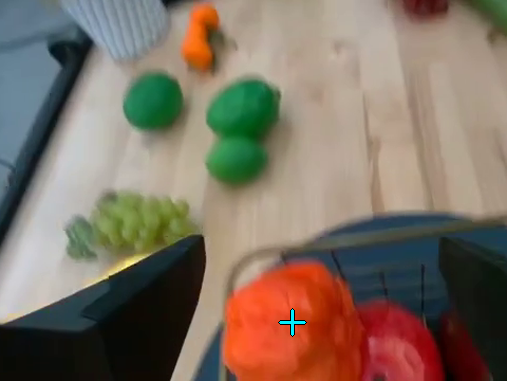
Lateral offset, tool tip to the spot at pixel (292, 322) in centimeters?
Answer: left: 0.9
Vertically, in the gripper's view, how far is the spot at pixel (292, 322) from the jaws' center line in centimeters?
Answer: down: 5.3
